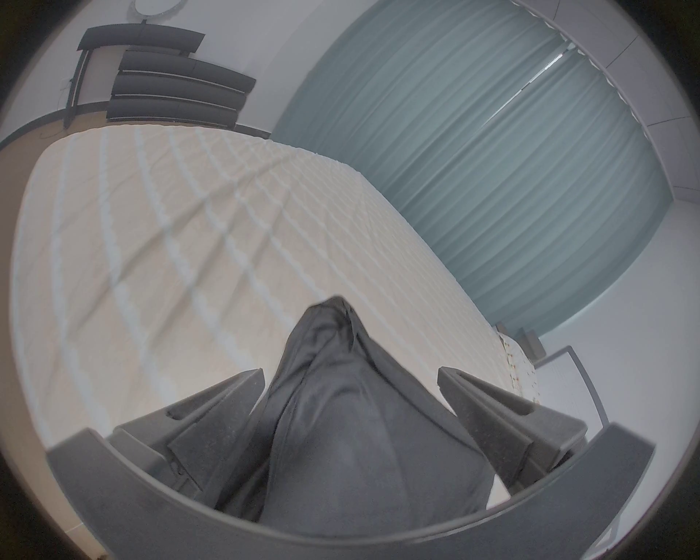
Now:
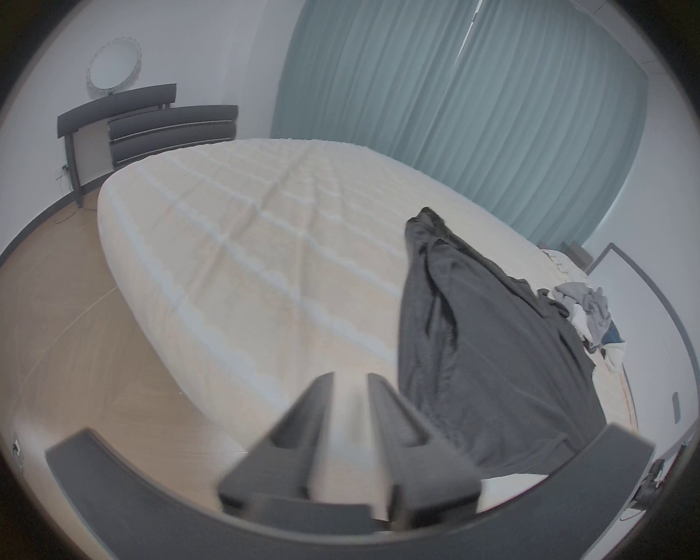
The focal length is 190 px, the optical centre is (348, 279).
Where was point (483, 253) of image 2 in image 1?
[420, 369]
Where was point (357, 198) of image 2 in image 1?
[277, 269]
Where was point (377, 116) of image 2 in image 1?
[387, 144]
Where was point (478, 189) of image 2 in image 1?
[458, 253]
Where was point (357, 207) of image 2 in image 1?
[263, 291]
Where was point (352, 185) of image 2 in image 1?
[289, 237]
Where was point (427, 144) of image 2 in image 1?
[424, 191]
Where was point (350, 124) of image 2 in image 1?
[358, 142]
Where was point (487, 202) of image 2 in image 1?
[462, 269]
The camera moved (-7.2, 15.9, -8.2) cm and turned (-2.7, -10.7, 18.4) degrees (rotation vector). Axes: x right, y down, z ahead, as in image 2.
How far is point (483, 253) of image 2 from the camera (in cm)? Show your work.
Same point in image 1: (420, 369)
Lens distortion: too large to triangulate
Estimated depth ≈ 38.7 cm
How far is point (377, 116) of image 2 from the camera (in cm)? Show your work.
Same point in image 1: (387, 144)
Lens distortion: too large to triangulate
Estimated depth ≈ 126.6 cm
